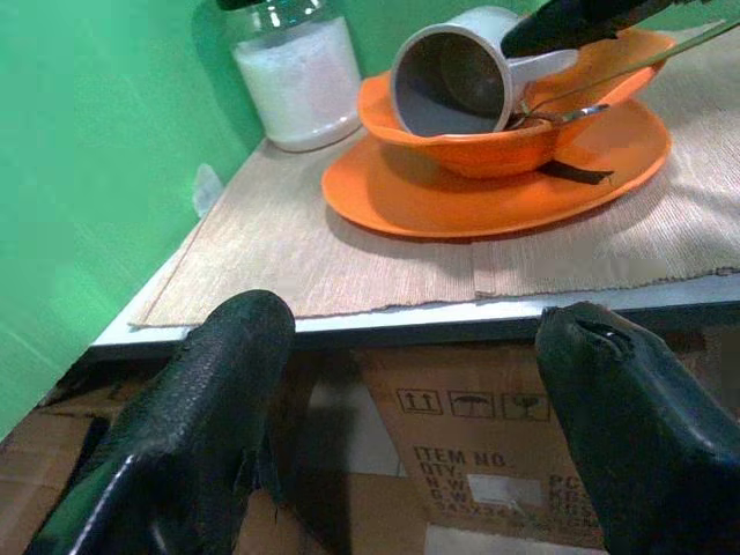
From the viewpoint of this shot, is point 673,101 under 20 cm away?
no

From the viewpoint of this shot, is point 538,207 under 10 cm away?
no

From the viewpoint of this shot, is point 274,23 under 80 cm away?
yes

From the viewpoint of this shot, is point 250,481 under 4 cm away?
no

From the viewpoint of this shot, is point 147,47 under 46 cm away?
yes

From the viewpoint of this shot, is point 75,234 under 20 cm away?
no

